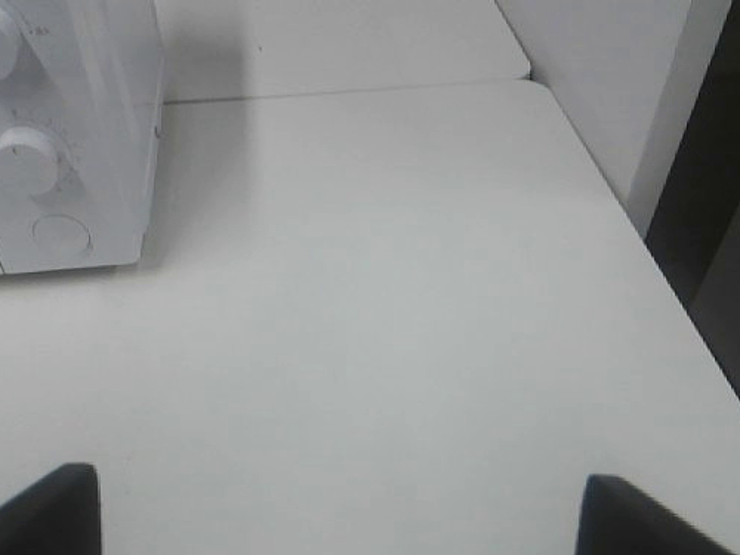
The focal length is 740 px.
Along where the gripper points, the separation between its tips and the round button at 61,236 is 38.4 centimeters.
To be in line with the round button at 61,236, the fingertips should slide 18.1 centimeters left.
